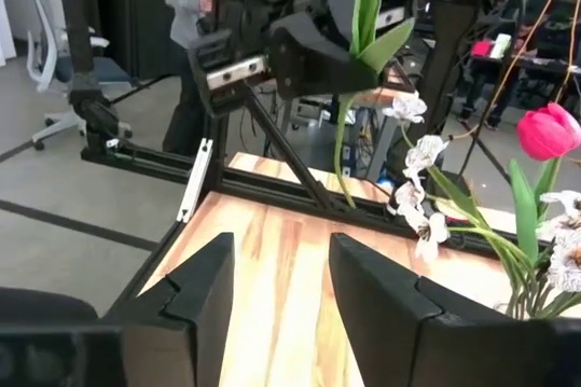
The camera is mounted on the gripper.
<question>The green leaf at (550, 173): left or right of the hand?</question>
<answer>right</answer>
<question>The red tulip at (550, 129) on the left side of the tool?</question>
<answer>no</answer>
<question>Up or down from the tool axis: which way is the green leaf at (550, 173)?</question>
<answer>down</answer>
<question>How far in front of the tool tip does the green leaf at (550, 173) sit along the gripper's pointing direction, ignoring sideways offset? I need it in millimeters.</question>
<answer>197 mm</answer>
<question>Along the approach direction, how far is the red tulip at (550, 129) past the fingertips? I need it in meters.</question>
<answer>0.194 m</answer>
